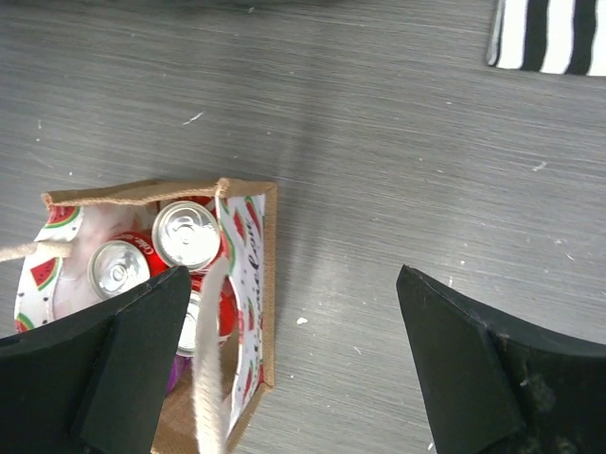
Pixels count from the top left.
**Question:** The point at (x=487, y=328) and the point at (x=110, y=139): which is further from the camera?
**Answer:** the point at (x=110, y=139)

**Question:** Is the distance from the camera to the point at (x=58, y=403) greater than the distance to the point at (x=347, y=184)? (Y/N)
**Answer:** N

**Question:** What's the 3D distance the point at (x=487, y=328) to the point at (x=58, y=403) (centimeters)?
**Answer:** 9.0 cm

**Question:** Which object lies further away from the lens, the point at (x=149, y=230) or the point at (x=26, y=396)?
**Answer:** the point at (x=149, y=230)

